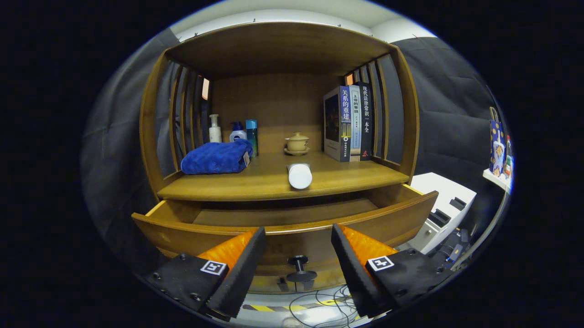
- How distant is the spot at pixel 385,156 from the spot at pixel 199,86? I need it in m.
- ~0.664 meters
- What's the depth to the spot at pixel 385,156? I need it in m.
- ~0.371 meters
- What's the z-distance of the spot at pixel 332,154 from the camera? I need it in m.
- ~0.481 meters
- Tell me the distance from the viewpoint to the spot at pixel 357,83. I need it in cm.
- ~35.7 centimeters
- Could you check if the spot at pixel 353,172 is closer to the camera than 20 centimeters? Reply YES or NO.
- NO
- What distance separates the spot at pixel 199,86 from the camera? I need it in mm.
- ~358 millimeters
